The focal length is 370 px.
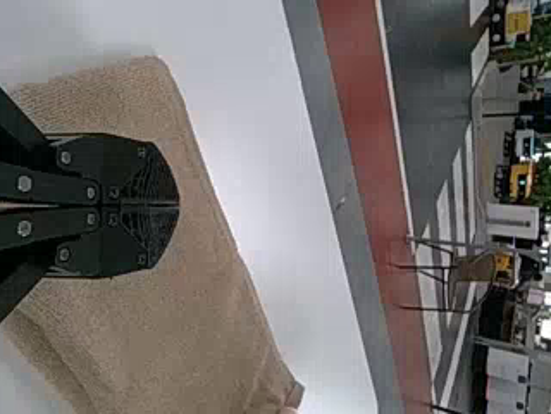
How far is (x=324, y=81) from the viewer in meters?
2.10

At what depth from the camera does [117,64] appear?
0.27 meters

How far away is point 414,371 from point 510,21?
7.03 metres

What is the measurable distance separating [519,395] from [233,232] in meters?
9.15

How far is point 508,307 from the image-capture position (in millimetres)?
8475

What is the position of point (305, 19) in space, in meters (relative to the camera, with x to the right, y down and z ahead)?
(0.157, -0.961, 1.897)

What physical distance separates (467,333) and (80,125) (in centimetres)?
822.9

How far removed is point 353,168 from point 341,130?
0.996 ft

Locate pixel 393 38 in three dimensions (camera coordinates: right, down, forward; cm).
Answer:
(96.6, -137.5, 296.6)

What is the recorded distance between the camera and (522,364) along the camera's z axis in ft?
23.63

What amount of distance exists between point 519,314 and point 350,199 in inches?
328.83

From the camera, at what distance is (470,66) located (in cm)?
591.8

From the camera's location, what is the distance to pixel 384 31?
9.178ft

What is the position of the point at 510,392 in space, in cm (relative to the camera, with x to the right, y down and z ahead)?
(476.4, 376.0, 716.7)

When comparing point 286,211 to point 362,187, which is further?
point 362,187

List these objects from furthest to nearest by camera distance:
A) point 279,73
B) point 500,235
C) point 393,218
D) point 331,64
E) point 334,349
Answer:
point 500,235 > point 393,218 > point 331,64 > point 334,349 > point 279,73

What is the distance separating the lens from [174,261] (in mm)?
319

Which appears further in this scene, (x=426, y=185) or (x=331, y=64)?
(x=426, y=185)

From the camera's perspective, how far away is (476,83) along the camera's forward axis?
6313mm

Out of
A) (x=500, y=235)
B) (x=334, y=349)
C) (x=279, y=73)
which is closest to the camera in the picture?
(x=279, y=73)

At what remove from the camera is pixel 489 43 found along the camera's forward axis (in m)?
7.46

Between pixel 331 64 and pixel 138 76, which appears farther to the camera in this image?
pixel 331 64

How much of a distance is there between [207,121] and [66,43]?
12.5cm
